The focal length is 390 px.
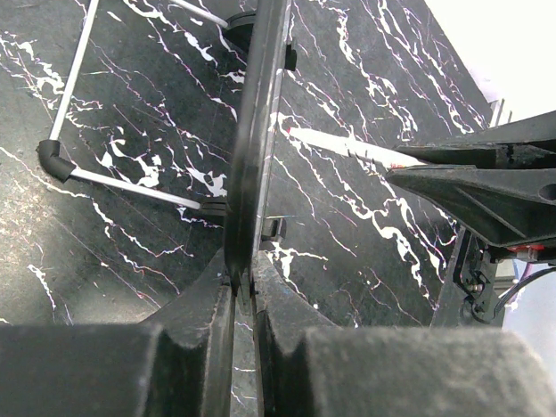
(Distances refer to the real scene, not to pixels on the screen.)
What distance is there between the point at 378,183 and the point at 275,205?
14.7cm

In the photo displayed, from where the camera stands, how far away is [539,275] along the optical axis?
59.6cm

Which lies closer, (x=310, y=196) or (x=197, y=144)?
(x=197, y=144)

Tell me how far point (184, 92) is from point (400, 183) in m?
0.169

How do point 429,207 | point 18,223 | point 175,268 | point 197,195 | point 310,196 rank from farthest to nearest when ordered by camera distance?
point 429,207, point 310,196, point 197,195, point 175,268, point 18,223

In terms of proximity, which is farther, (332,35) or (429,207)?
(429,207)

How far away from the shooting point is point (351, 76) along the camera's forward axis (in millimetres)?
428

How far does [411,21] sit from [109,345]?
61.5 centimetres

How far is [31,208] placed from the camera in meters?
0.206

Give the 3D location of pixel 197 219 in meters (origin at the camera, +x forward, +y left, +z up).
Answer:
(0.271, 0.058, -0.008)

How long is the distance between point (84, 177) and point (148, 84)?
0.280 feet

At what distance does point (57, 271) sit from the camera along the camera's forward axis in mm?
207

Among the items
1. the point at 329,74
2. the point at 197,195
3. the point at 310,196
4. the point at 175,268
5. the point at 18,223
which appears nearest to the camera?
the point at 18,223

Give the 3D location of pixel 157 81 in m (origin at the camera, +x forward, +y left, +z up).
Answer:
(0.274, 0.088, 0.092)

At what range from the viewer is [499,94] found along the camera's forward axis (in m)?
0.670

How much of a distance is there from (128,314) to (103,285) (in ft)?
0.076

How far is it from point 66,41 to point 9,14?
0.033m

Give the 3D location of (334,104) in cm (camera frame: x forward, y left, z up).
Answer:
(39.8, -5.7, 10.6)

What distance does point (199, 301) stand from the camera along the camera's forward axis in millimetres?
89

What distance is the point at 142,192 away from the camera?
24.9 cm

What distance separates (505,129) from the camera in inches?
8.17

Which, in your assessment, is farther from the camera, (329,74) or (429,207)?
(429,207)

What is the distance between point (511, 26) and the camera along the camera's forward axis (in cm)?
59.4
